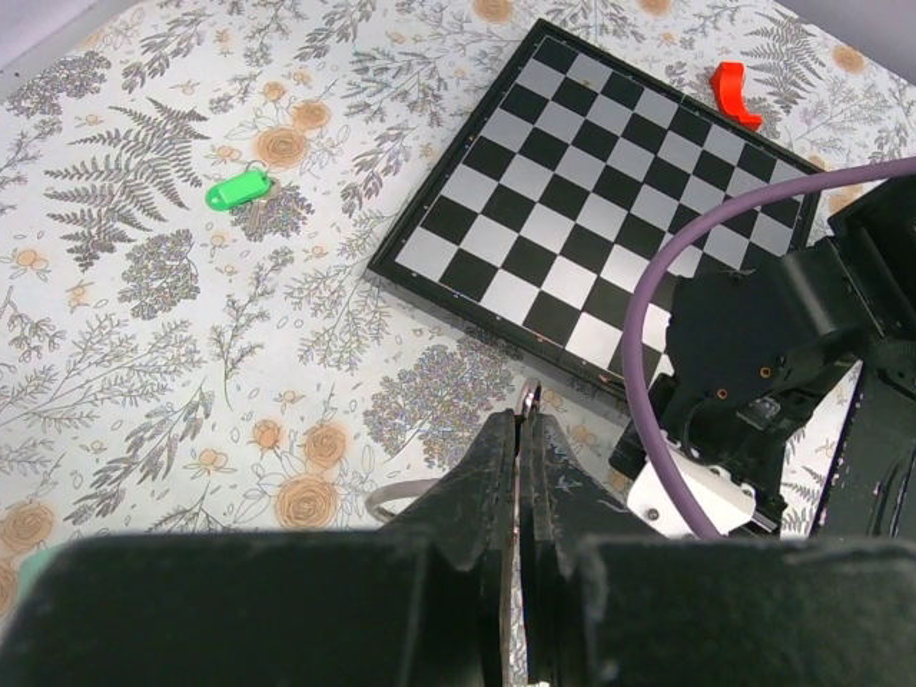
Query: Would a gripper entering from the left border of the photo reach the floral cloth at (189, 379) sooner than one entering from the right border?
A. no
B. yes
Result: B
Query: Sorting the image centre and the floral cloth at (189, 379) by x descending, which comes first, the object or the centre?
A. the centre
B. the object
Result: A
